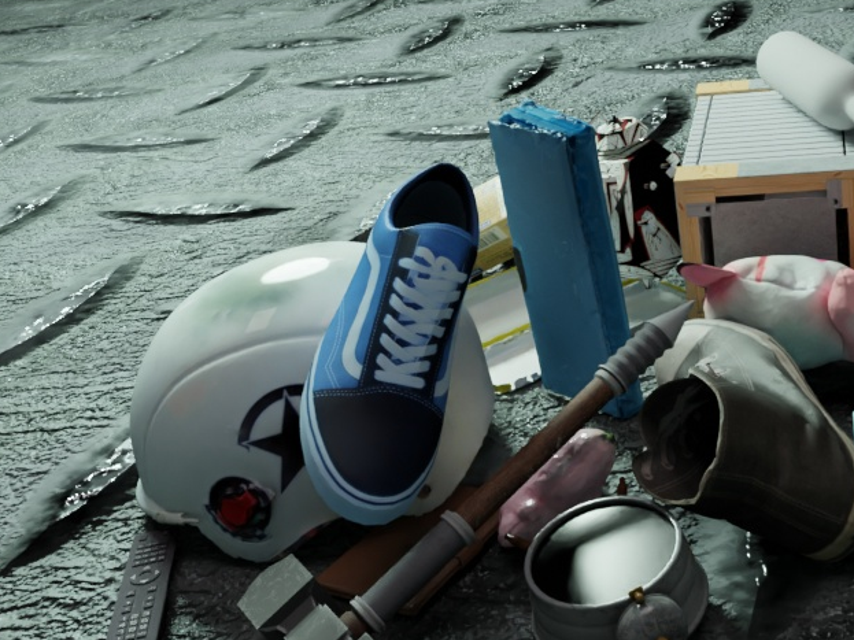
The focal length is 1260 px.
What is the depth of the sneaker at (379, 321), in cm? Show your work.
Opposite edges: (426, 168), (358, 524)
Actual size parallel to the image plane ≈ 21.6 cm
Size in the image = √((426 − 358)² + (524 − 168)²) = 362 px
Distance = focal length × actual size ÷ size in the image = 1260 × 21.6 ÷ 362 = 75.2 cm
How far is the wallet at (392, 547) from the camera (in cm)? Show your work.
Opposite edges: (334, 598), (476, 487)
Actual size parallel to the image plane ≈ 11.5 cm
Size in the image = √((476 − 334)² + (598 − 487)²) = 180 px
Distance = focal length × actual size ÷ size in the image = 1260 × 11.5 ÷ 180 = 80.5 cm
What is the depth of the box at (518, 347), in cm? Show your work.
Opposite edges: (495, 390), (683, 291)
Actual size parallel to the image plane ≈ 18.0 cm
Size in the image = √((683 − 495)² + (390 − 291)²) = 212 px
Distance = focal length × actual size ÷ size in the image = 1260 × 18.0 ÷ 212 = 107.0 cm
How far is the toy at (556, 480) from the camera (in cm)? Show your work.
Opposite edges: (502, 545), (613, 437)
Actual size parallel to the image plane ≈ 9.8 cm
Size in the image = √((613 − 502)² + (545 − 437)²) = 155 px
Distance = focal length × actual size ÷ size in the image = 1260 × 9.8 ÷ 155 = 79.7 cm
